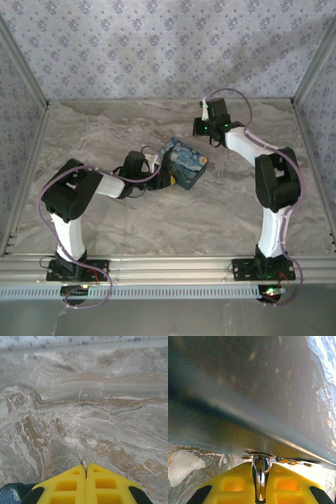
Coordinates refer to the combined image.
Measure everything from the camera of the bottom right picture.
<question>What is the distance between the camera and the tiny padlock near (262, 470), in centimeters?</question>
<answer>around 7.4 centimeters</answer>
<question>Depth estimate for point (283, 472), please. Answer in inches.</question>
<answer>around 2.9 inches</answer>
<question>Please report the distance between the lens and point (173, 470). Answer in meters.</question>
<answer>around 0.077 meters</answer>
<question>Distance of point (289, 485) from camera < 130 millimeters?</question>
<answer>yes</answer>
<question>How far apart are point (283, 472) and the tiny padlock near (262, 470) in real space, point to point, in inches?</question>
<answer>around 0.5 inches</answer>
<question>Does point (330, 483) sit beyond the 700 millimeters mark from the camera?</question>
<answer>no</answer>
